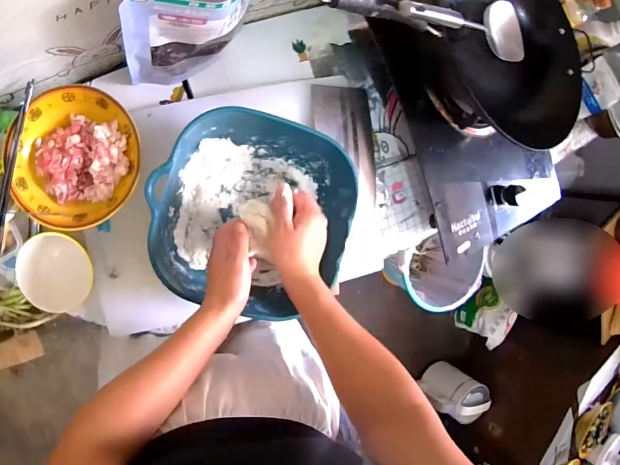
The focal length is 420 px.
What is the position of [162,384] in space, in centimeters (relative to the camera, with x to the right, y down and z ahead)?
(-13.2, 14.6, 36.1)

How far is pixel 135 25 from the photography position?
357mm

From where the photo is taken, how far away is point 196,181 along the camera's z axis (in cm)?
56.4

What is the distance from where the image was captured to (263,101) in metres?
0.587

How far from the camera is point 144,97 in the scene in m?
0.555

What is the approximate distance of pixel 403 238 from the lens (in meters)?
0.711

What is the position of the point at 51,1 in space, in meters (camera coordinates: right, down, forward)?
(-0.228, -0.216, 0.288)

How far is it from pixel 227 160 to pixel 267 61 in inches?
6.88

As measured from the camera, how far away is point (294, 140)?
56.1cm

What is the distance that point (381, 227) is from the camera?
0.688 meters

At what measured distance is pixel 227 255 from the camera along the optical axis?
0.451 meters

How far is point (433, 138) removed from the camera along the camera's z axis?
2.099ft

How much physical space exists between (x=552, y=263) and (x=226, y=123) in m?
1.190

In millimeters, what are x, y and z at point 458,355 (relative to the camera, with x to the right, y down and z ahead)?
(615, 489, 1567)

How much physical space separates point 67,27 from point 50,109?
144mm

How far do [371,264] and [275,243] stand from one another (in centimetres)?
24.8

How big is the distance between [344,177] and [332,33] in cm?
26.2
